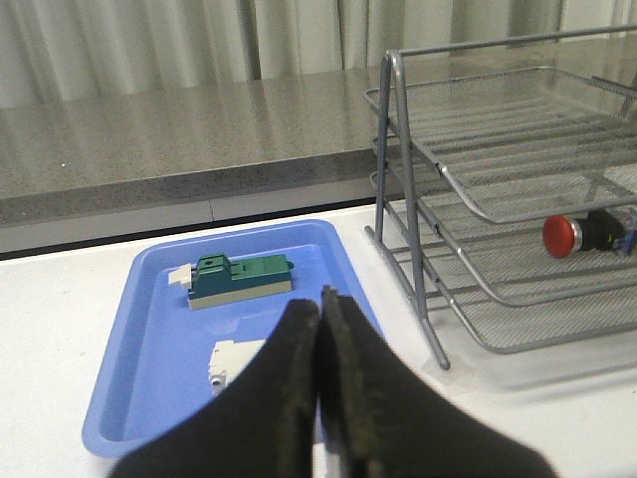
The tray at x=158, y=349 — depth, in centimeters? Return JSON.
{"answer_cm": 51.1}

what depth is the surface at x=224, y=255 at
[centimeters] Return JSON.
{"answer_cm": 57.9}

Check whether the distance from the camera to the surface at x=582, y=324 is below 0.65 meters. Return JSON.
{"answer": true}

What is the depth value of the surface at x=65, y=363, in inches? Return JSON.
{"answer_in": 20.1}

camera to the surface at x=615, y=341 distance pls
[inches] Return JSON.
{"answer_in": 18.4}

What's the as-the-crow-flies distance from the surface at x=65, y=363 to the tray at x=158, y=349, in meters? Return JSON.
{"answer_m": 0.098}

